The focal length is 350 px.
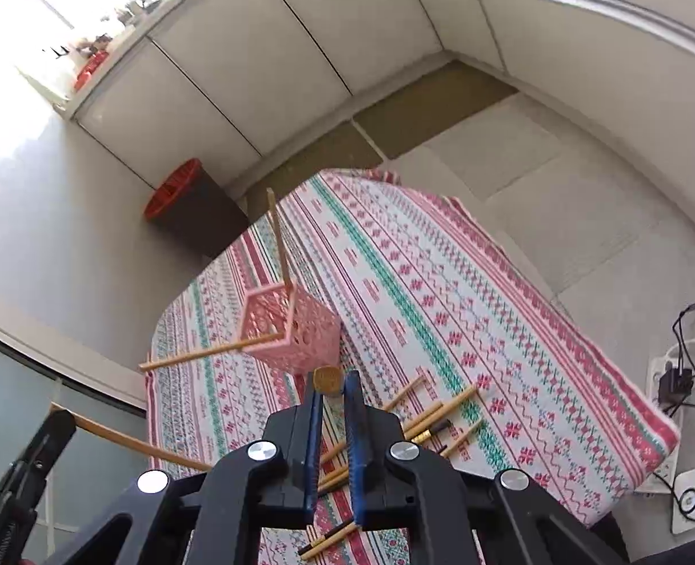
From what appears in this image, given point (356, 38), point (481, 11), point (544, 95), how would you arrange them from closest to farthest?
point (481, 11) < point (544, 95) < point (356, 38)

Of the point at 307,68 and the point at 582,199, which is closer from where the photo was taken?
the point at 582,199

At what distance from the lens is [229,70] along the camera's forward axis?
0.947m

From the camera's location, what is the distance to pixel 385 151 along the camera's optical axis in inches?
40.03

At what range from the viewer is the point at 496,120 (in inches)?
33.62

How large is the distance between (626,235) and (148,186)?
1.449 meters

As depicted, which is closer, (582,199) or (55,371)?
(55,371)

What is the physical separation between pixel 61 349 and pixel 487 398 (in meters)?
0.643

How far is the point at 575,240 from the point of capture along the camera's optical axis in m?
0.581

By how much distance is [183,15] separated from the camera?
758mm

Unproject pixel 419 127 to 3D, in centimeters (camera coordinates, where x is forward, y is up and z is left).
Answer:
(100.3, 48.1, -22.4)

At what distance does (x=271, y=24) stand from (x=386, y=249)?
0.920 metres

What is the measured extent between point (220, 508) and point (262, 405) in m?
0.397

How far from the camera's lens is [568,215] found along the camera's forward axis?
24.10 inches

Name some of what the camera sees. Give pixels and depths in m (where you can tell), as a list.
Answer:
- patterned tablecloth (454, 308): 0.364 m
- pink lattice basket (291, 328): 0.332 m
- red liner (172, 190)

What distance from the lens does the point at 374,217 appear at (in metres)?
0.506

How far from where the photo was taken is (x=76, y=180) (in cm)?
79.0

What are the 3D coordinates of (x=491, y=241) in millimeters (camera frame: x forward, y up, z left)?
(418, 53, -183)
